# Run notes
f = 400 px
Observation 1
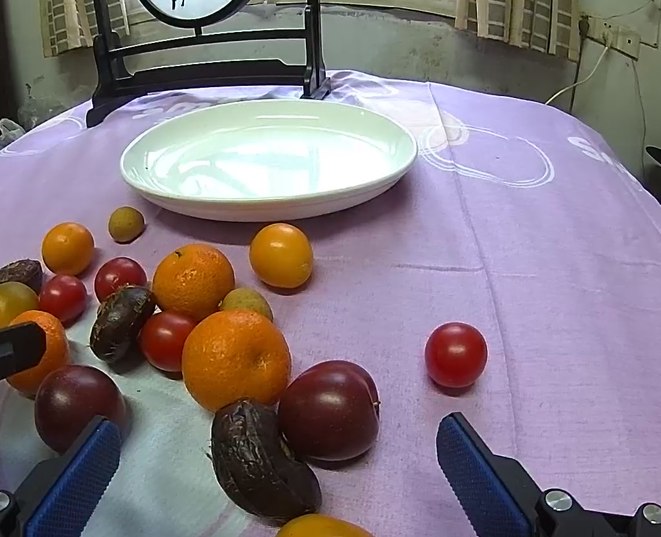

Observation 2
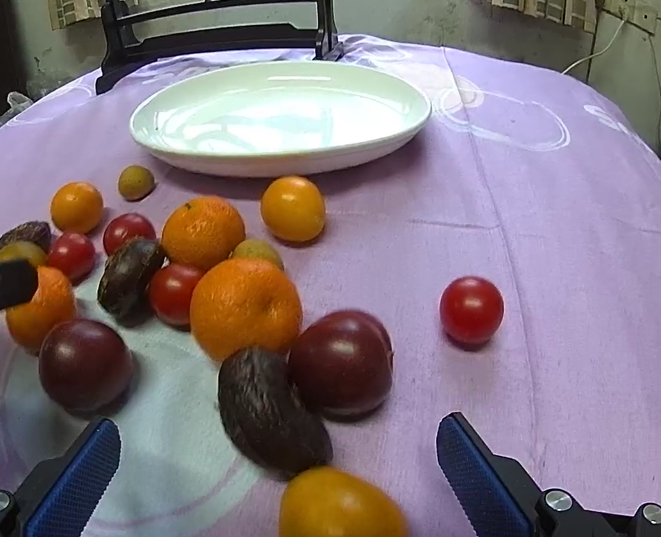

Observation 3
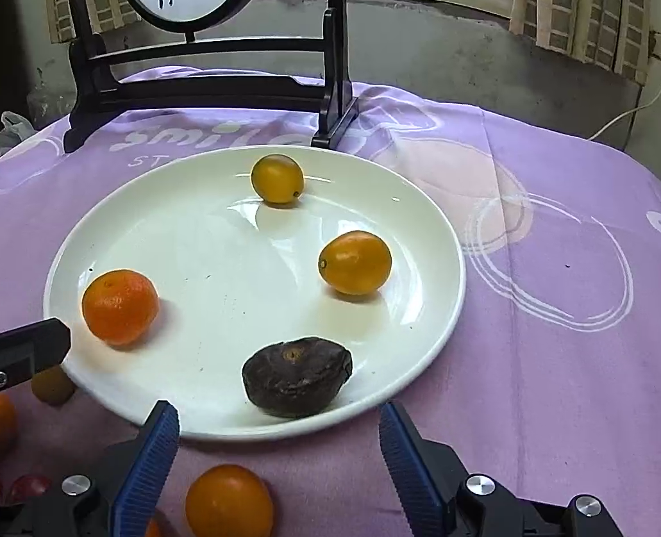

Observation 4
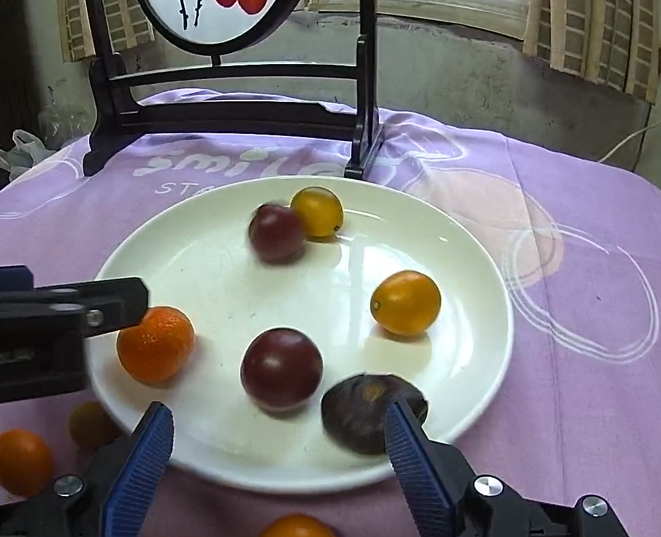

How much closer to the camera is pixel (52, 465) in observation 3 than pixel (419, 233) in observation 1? 13.0 cm.
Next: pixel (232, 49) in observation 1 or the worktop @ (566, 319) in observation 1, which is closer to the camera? The worktop @ (566, 319) in observation 1.
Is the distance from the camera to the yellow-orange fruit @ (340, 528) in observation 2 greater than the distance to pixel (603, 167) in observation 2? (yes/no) No.
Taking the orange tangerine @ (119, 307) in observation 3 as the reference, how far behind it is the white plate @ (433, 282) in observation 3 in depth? 4.8 cm.
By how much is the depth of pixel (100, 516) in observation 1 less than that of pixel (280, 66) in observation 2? 29.1 cm.
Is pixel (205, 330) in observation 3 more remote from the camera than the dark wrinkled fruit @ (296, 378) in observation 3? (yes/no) Yes.
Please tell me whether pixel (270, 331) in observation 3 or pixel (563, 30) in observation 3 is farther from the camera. Pixel (563, 30) in observation 3.
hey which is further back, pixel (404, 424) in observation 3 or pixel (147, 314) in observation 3 Pixel (147, 314) in observation 3.
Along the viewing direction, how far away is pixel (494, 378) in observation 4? 17.4 cm.
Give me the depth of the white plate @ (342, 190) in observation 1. 24.3 cm.
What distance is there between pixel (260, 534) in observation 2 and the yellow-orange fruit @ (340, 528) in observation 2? 4.2 cm.
